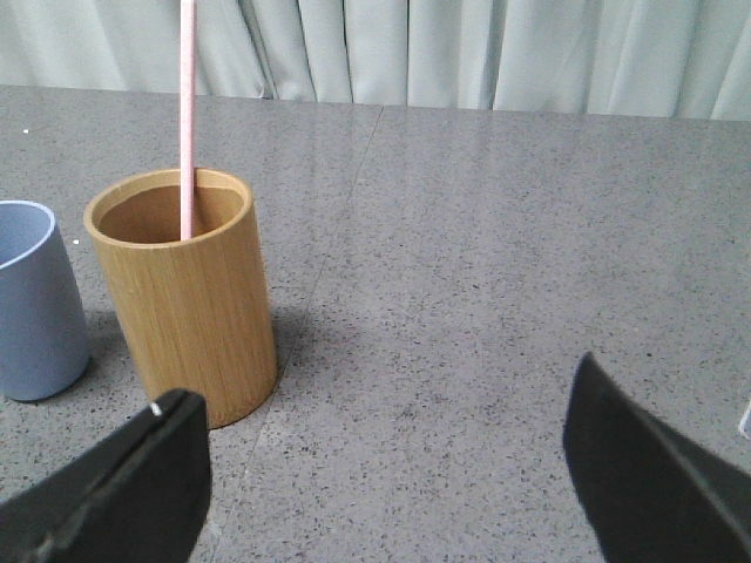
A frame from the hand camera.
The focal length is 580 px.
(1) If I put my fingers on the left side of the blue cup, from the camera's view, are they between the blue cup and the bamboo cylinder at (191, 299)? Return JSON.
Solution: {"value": "no"}
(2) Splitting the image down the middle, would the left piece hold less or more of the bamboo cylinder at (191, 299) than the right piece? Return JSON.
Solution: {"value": "more"}
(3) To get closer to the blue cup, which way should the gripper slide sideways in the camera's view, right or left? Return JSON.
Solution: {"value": "left"}
